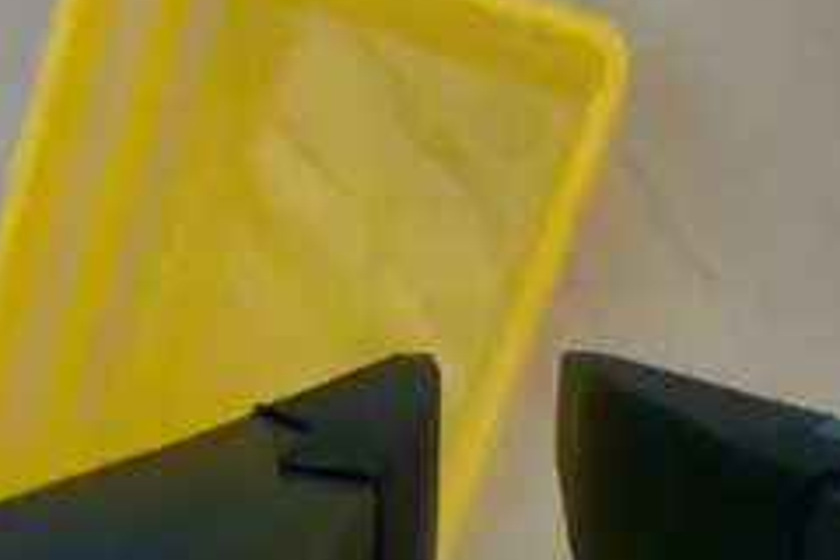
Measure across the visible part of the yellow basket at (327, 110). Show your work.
True span ≈ 13.7 cm
Opposite edges: (12, 177), (527, 348)
Span in the image = √((527 − 12)² + (348 − 177)²) = 543 px
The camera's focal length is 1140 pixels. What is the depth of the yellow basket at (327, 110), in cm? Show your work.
Distance = focal length × true span ÷ span in the image = 1140 × 13.7 ÷ 543 = 28.8 cm
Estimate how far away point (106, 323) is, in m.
0.300
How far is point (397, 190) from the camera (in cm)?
27.4
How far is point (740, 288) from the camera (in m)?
0.251
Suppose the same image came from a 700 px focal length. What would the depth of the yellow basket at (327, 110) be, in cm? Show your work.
Distance = focal length × true span ÷ span in the image = 700 × 13.7 ÷ 543 = 17.7 cm
